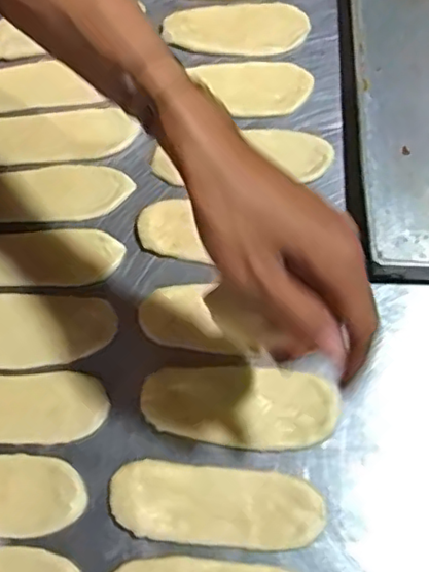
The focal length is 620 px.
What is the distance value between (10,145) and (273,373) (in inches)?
13.39

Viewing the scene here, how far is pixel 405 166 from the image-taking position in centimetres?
57.8

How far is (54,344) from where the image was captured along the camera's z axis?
53.5 cm

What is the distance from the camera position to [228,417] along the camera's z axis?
19.65 inches

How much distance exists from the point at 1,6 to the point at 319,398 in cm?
36.0

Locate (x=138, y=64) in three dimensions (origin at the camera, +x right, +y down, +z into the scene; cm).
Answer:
(-4.0, -11.5, 31.6)

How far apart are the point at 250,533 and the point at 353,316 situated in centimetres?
22.6

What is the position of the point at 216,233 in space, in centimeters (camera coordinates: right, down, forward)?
(0.1, -2.7, 31.2)

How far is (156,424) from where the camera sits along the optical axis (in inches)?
19.74

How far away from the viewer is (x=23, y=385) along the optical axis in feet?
1.72

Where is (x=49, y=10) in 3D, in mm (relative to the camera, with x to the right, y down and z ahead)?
(-89, -148, 326)

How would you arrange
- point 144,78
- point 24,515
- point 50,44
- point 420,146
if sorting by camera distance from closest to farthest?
1. point 144,78
2. point 50,44
3. point 24,515
4. point 420,146

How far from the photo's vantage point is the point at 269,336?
34.9 cm

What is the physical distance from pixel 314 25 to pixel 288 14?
0.100 ft

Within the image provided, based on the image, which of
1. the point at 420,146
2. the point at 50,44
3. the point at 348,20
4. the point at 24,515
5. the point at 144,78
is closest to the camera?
the point at 144,78

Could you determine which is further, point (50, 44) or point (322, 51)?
point (322, 51)

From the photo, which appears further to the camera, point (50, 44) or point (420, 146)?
point (420, 146)

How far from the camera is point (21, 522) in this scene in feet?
1.56

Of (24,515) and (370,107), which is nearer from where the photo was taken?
(24,515)

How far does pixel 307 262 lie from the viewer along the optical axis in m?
0.32

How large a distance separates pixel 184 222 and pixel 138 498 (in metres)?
0.24

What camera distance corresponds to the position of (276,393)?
50.8 cm
